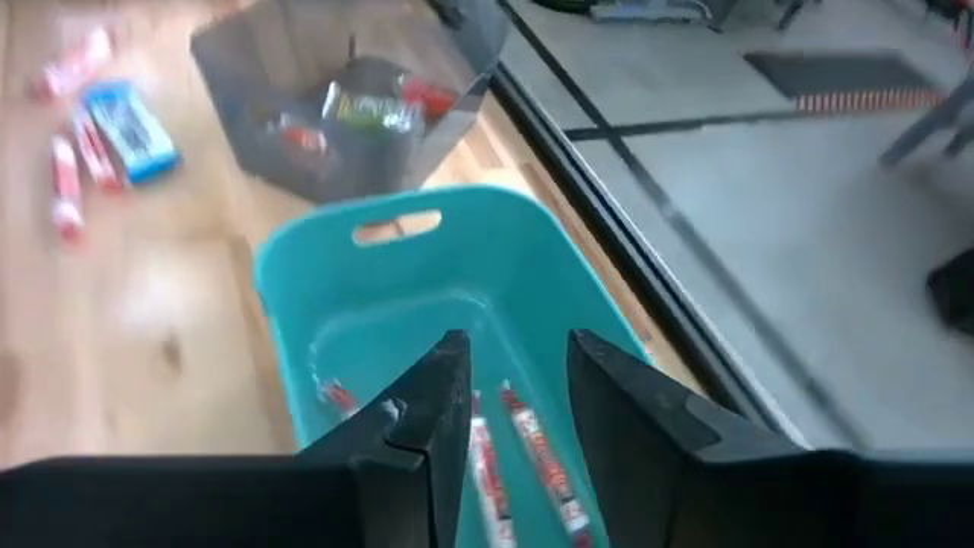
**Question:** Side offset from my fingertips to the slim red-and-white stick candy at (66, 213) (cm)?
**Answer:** Left 24.3 cm.

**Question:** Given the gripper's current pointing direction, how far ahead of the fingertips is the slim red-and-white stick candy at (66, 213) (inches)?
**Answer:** About 6.6 in.

